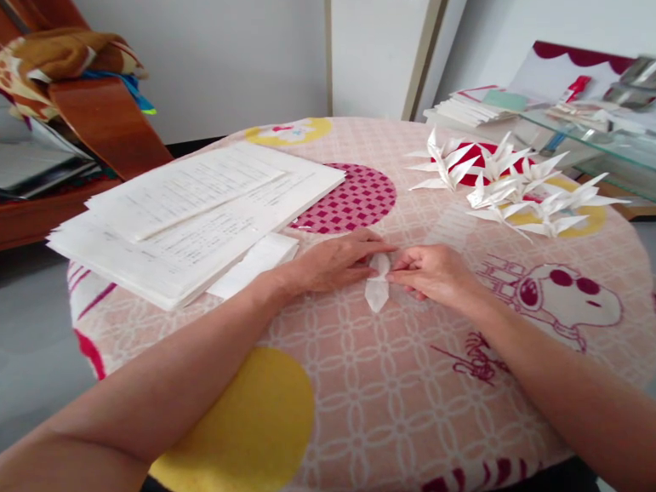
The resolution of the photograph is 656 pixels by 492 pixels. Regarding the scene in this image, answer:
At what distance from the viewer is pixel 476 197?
0.420 metres

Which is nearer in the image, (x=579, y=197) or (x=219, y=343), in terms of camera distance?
(x=219, y=343)

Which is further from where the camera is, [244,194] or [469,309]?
[244,194]

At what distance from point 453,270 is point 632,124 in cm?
84.1

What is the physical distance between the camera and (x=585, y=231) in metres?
0.382

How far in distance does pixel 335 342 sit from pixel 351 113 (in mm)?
1553

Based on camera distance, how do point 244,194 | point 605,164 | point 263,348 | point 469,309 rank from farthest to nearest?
point 605,164 → point 244,194 → point 263,348 → point 469,309

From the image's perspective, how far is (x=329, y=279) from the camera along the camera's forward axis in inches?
11.40

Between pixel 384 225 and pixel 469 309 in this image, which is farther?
pixel 384 225

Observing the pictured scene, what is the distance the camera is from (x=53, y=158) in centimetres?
80.1

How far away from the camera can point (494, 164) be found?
0.448m

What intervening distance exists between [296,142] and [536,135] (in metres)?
0.969

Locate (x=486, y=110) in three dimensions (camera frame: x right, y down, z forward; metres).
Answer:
(0.500, -0.564, 0.754)

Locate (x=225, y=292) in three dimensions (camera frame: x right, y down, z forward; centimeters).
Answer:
(-12.0, 7.3, 34.3)

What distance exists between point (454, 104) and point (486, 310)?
95.4 cm

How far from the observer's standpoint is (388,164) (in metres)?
0.519

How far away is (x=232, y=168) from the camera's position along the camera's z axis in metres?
0.500

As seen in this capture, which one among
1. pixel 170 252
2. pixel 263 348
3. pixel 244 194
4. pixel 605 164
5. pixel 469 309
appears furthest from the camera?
pixel 605 164

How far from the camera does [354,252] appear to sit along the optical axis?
11.87 inches

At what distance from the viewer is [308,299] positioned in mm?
329

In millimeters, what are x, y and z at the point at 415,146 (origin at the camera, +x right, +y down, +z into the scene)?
(197, -298, 565)

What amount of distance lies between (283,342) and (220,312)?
8.3 centimetres

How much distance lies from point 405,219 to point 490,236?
0.135m
